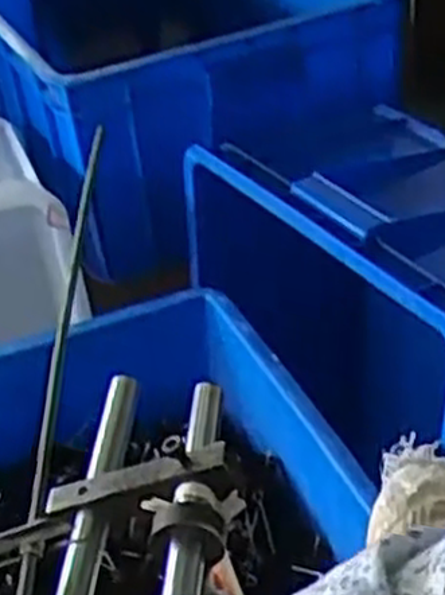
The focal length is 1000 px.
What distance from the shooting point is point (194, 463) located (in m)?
0.455

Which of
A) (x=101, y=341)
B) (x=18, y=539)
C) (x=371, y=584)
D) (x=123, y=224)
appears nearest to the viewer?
(x=371, y=584)

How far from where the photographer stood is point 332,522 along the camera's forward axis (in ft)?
2.532

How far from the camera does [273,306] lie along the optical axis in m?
1.045

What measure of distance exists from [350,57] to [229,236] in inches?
8.53

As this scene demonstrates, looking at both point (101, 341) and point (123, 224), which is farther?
point (123, 224)

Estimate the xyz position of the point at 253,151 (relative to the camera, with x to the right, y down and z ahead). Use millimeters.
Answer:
(30, -135, 944)

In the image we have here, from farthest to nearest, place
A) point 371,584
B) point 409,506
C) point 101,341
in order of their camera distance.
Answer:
point 101,341 > point 409,506 > point 371,584

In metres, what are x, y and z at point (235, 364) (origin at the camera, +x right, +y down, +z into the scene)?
(0.012, 0.060, 0.894)

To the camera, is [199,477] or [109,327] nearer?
[199,477]

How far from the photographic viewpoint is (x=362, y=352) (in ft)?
3.466

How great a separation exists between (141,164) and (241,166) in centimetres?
11.8

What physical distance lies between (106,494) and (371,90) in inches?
26.70

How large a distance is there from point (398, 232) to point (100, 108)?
0.323m

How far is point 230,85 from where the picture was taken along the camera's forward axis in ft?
3.178

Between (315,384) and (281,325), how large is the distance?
0.077 m

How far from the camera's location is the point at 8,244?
97.3cm

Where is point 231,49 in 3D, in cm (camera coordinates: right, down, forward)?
(1.0, -23.3, 97.0)

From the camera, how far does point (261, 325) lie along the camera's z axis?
1062 mm

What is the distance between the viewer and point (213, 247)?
1.029 m

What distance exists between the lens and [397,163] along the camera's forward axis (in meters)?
0.959

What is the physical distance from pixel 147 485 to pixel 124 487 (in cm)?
1.2
